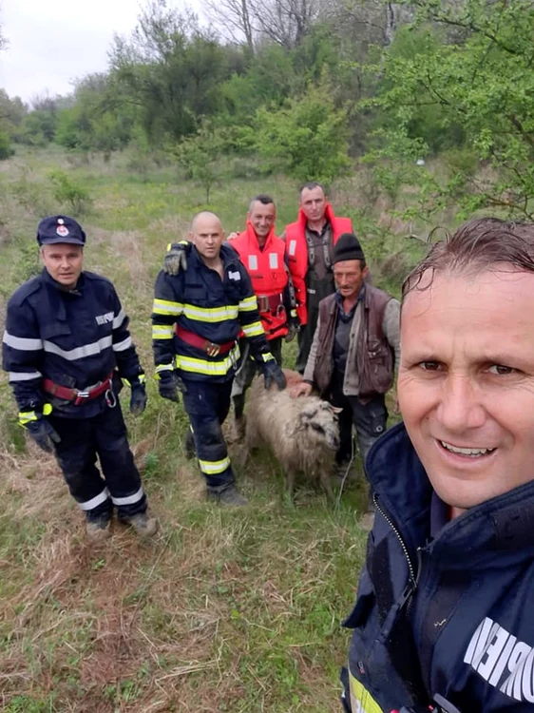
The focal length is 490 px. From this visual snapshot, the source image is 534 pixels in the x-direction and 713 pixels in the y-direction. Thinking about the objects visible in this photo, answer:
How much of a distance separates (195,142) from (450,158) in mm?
12813

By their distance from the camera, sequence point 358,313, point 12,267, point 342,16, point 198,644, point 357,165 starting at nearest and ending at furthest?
point 198,644 → point 358,313 → point 12,267 → point 357,165 → point 342,16

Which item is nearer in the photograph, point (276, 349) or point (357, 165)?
point (276, 349)

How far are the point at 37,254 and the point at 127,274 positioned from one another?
1.91 m

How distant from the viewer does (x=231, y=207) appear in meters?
17.0

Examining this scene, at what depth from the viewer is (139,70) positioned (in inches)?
1051

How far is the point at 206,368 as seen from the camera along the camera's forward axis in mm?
4059

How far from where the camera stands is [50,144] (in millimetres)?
44375

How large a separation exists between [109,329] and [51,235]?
75 centimetres

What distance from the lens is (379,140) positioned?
18750 mm

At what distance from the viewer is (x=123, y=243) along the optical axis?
1205 cm

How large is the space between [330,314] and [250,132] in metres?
15.4

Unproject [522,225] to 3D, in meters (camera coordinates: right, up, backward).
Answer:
(0.52, 0.27, -1.01)

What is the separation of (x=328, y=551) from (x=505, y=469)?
312 centimetres

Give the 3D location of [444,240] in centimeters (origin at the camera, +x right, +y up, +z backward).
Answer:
(38, 25, -106)

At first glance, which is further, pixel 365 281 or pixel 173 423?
pixel 173 423

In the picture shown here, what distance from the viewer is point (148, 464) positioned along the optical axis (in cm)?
481

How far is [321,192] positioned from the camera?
18.1 feet

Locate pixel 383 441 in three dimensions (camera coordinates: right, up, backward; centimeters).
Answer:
(30, -22, -128)

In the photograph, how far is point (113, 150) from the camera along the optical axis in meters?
33.0

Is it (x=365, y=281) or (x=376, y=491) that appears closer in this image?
(x=376, y=491)

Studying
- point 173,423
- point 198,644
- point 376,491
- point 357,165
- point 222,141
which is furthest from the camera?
point 222,141

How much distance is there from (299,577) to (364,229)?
702 centimetres
